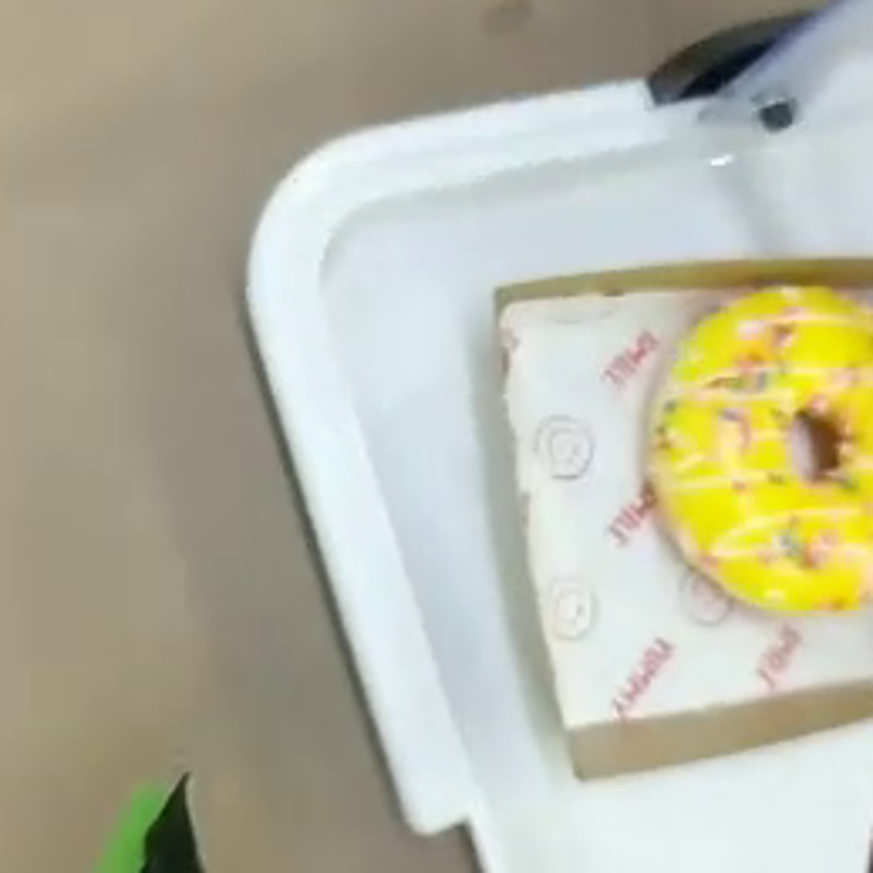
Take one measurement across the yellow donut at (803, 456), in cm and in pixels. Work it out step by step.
Actual span ~ 9.1 cm
Opposite edges: (803, 288), (803, 611)
Span in the image = 611 - 288 = 323 px
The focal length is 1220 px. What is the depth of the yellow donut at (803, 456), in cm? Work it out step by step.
Depth = focal length * actual span / span in the image = 1220 * 9.1 / 323 = 34.4 cm
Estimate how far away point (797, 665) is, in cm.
35.2
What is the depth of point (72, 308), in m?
0.31
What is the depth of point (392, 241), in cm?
32.7
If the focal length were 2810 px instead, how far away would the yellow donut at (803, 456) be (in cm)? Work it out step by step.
Depth = focal length * actual span / span in the image = 2810 * 9.1 / 323 = 79.2 cm
